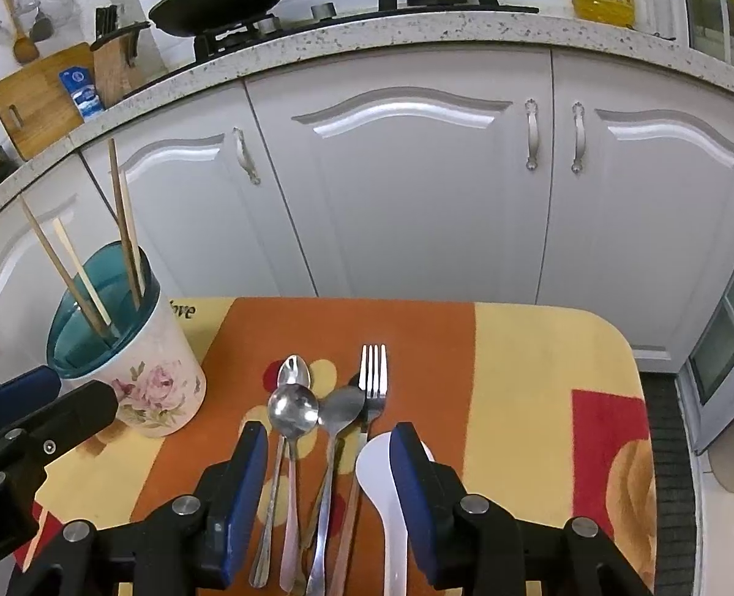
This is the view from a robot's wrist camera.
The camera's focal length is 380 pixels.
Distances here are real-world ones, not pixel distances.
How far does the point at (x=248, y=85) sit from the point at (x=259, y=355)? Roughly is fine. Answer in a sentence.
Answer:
The estimated distance from the point at (x=248, y=85) to the point at (x=259, y=355) is 42 centimeters.
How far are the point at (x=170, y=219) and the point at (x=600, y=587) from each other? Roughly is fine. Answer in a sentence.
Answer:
The distance of the point at (x=170, y=219) from the point at (x=600, y=587) is about 85 centimeters.
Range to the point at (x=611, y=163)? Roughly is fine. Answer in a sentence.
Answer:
Seen from the camera, the point at (x=611, y=163) lies at a depth of 46 centimeters.
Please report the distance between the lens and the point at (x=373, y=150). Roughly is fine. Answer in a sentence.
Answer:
The camera is separated from the point at (x=373, y=150) by 55 centimeters.
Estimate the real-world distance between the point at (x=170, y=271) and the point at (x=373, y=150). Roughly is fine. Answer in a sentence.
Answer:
The point at (x=170, y=271) and the point at (x=373, y=150) are 60 centimeters apart.
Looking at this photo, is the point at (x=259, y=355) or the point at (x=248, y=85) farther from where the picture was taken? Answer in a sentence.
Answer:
Between the point at (x=259, y=355) and the point at (x=248, y=85), the one lying at greater depth is the point at (x=248, y=85).
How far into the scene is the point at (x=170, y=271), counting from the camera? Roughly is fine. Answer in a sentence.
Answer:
The point at (x=170, y=271) is at a depth of 85 centimeters.
